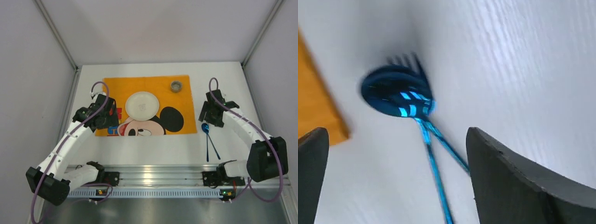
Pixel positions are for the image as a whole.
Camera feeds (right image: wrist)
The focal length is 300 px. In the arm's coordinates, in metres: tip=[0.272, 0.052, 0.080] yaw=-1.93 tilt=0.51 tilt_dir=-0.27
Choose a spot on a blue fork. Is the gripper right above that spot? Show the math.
Blue fork: pixel (426, 88)
Spot straight below the gripper: (401, 99)
Gap right in the image ~ 0.016 m
Gap up in the image ~ 0.003 m
Image right, in the arm's axes = (cos(yaw), sin(yaw)) = (cos(-1.93), sin(-1.93)) = (-0.352, -0.936)
Image up, in the arm's axes = (-sin(yaw), cos(yaw)) = (0.936, -0.352)
Move = gap right * image right + gap up * image up = 0.016 * (-0.352, -0.936) + 0.003 * (0.936, -0.352) = (-0.003, -0.016) m
New position = tip + move = (0.272, 0.052) + (-0.003, -0.016) = (0.269, 0.036) m
Distance to move = sqrt((-0.003)**2 + (-0.016)**2) = 0.016 m
Lined up (within 0.02 m)? 0.016 < 0.02, so yes
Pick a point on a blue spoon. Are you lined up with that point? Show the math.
Blue spoon: pixel (396, 93)
Spot straight below the gripper: (401, 99)
Gap right in the image ~ -0.002 m
Gap up in the image ~ 0.003 m
Image right, in the arm's axes = (cos(yaw), sin(yaw)) = (cos(-1.93), sin(-1.93)) = (-0.352, -0.936)
Image up, in the arm's axes = (-sin(yaw), cos(yaw)) = (0.936, -0.352)
Move = gap right * image right + gap up * image up = -0.002 * (-0.352, -0.936) + 0.003 * (0.936, -0.352) = (0.004, 0.001) m
New position = tip + move = (0.272, 0.052) + (0.004, 0.001) = (0.276, 0.053) m
Distance to move = sqrt(0.004**2 + 0.001**2) = 0.004 m
Lined up (within 0.02 m)? 0.004 < 0.02, so yes
